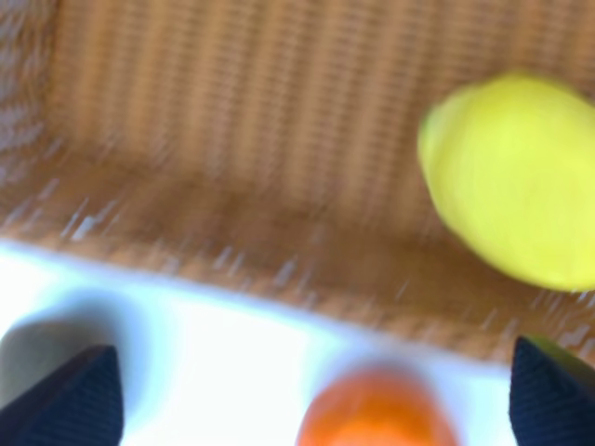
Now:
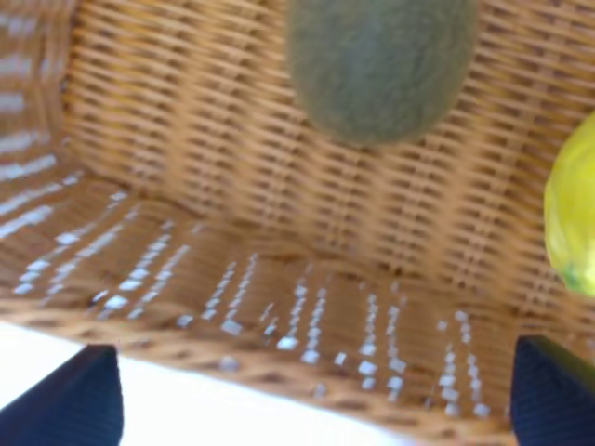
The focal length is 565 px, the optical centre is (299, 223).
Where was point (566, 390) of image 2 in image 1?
on the gripper
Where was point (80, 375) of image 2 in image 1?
on the gripper
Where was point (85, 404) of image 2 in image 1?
on the gripper
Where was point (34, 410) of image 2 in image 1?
on the gripper
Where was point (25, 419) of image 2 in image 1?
on the gripper
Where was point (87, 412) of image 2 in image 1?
on the gripper
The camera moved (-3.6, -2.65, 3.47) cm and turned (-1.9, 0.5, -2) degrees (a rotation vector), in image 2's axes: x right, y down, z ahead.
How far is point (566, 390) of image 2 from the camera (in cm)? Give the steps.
In image 1: it moves with the camera, so can't triangulate
Depth ~ 11.1 cm
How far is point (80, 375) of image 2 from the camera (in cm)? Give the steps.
In image 1: it moves with the camera, so can't triangulate
Depth ~ 10.6 cm
